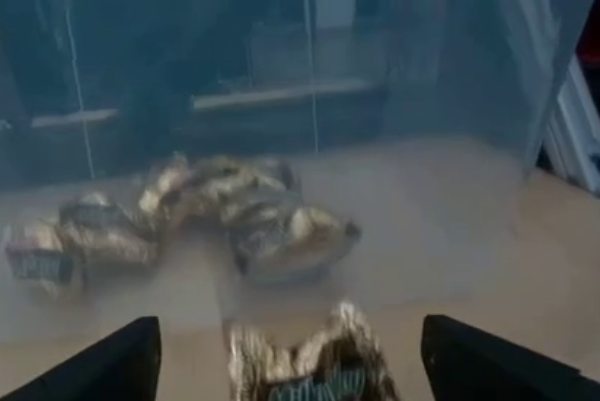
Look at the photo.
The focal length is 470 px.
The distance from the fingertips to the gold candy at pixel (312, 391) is 0.015 meters.
